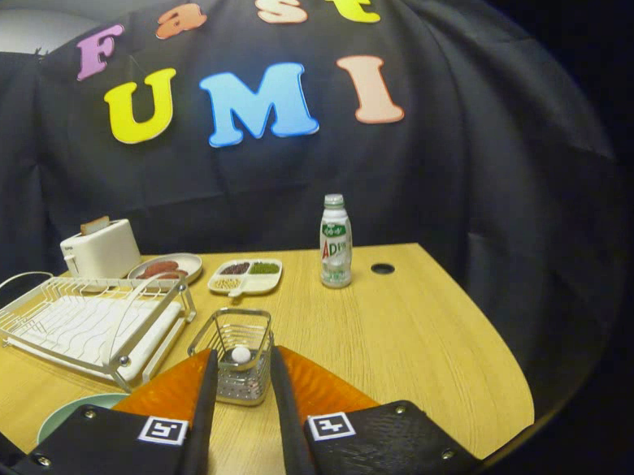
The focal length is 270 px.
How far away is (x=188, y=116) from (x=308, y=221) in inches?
21.71

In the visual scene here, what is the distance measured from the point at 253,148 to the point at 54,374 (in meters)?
0.819

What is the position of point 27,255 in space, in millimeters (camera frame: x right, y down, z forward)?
(-1107, 68, 568)

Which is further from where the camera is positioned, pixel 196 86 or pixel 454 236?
pixel 454 236

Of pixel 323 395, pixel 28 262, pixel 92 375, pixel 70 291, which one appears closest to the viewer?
pixel 323 395

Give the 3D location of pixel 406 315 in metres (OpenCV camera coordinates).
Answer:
(0.159, 0.144, 0.417)

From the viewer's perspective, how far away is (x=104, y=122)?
2.140 ft

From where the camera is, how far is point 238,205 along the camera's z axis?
803 mm

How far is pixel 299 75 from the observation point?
0.699m

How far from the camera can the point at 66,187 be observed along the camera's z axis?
2.250ft

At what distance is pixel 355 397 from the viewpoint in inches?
3.44

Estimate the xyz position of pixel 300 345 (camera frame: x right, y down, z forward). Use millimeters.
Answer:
(-16, 175, 351)

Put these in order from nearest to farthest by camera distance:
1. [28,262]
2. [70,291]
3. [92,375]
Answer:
[92,375] < [70,291] < [28,262]

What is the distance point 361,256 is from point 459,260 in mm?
406

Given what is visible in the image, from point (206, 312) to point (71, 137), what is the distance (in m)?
0.988

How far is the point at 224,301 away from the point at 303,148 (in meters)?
0.557

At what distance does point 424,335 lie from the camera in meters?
0.355

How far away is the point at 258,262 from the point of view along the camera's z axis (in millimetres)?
637

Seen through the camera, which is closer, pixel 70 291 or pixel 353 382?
pixel 353 382

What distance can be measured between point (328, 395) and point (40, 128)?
4.654ft

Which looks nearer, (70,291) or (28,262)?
(70,291)

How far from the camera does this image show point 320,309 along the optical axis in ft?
1.481

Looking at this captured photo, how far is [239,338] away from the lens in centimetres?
36.1
